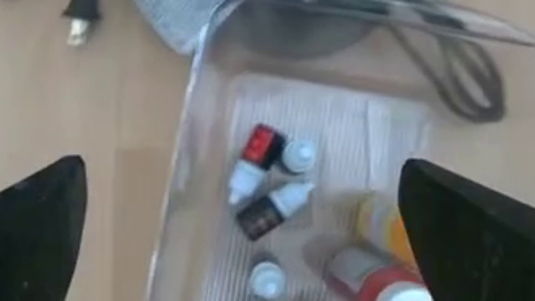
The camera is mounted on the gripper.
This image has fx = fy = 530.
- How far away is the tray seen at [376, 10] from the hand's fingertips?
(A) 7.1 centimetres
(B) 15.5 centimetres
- (B)
